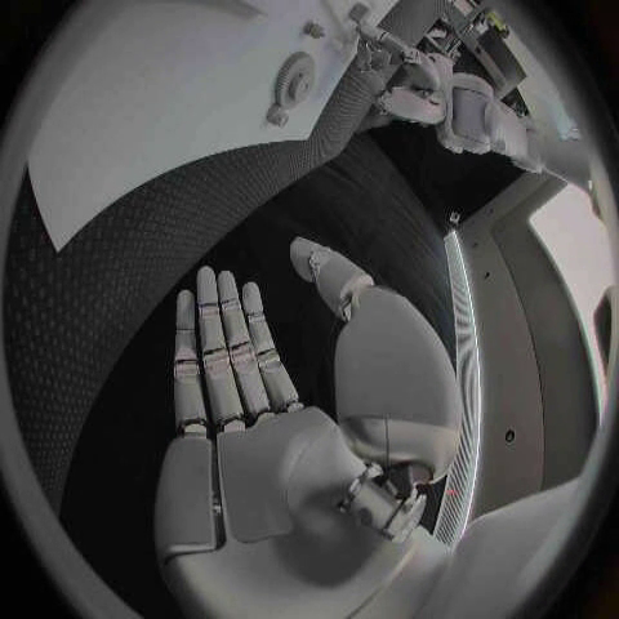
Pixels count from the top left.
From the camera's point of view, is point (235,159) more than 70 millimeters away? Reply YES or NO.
YES.

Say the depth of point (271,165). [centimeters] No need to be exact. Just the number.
26

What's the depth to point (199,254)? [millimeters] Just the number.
228

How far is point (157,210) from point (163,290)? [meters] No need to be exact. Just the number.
0.10

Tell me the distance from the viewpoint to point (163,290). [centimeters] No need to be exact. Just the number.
18

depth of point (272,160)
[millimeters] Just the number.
246

